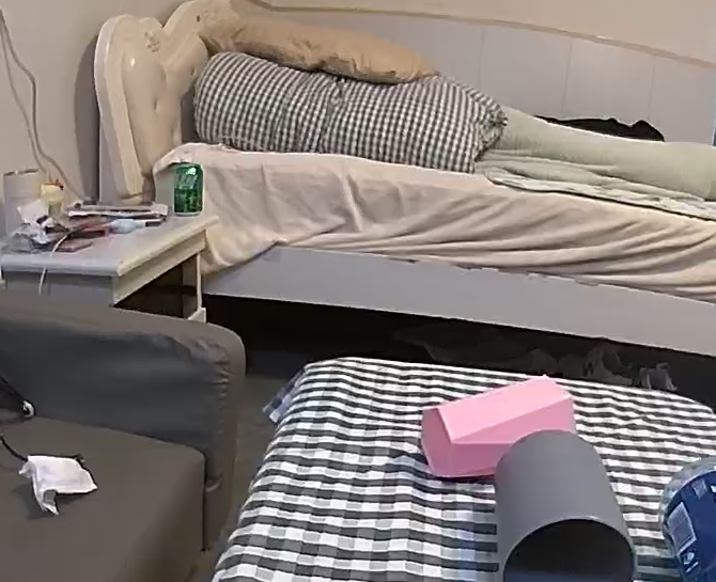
<question>Point to the bed, then give the depth in m. Write "not visible" for anything that's not in the picture.</question>
<answer>(529,219), 1.50 meters</answer>
